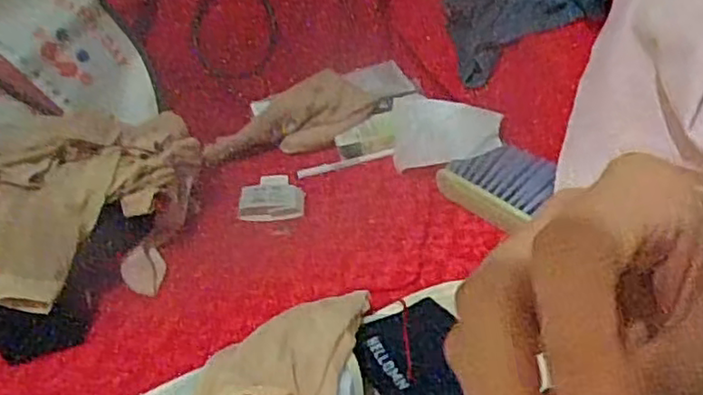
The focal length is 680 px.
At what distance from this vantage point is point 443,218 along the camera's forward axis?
723mm

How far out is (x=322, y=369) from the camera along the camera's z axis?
0.459 metres

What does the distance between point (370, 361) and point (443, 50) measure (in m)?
0.456

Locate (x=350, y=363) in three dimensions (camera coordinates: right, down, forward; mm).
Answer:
(-1, 119, 487)

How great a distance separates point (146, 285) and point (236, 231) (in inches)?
4.31

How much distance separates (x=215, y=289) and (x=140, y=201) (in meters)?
0.112

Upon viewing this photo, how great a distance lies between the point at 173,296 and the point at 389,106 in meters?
0.375

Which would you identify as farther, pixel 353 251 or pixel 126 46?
pixel 126 46

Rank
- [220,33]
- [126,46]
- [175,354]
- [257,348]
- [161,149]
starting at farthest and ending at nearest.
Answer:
[220,33], [126,46], [161,149], [175,354], [257,348]

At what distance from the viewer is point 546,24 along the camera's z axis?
2.438 ft

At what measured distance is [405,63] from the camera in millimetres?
928

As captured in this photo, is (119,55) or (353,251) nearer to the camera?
(353,251)

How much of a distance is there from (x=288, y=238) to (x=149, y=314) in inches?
6.20

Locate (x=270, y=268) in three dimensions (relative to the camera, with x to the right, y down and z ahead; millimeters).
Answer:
(-80, 70, 672)

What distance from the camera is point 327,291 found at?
646 mm

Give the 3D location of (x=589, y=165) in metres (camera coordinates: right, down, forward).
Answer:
(0.215, -0.029, 0.618)

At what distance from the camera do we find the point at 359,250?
69.1cm

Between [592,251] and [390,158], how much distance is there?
2.175ft

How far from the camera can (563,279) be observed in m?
0.166

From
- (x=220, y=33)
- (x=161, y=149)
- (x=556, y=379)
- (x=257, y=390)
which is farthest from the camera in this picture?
(x=220, y=33)

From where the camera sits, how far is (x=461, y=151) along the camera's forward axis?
0.752 metres

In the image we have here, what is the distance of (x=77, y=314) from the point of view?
2.064ft

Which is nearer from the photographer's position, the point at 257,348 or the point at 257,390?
the point at 257,390
